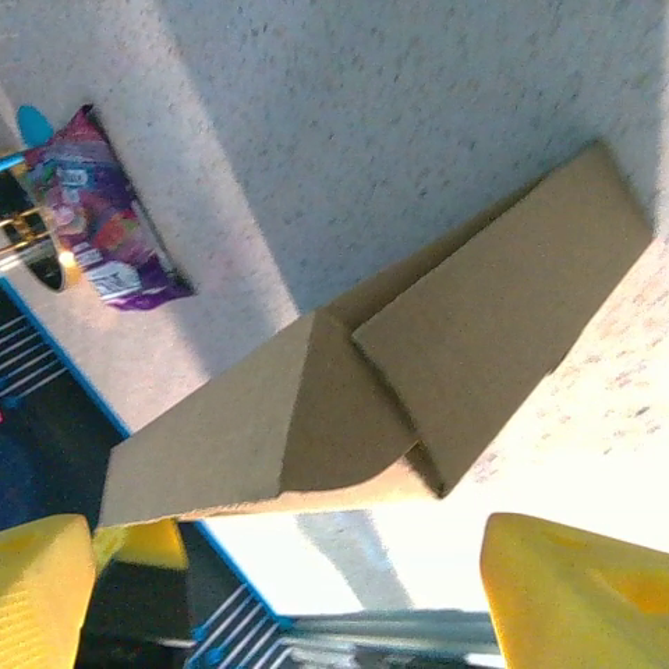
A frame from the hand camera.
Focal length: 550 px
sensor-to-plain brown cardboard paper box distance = 0.116 m
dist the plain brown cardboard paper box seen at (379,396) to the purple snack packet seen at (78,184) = 0.356 m
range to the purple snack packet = 0.403 m
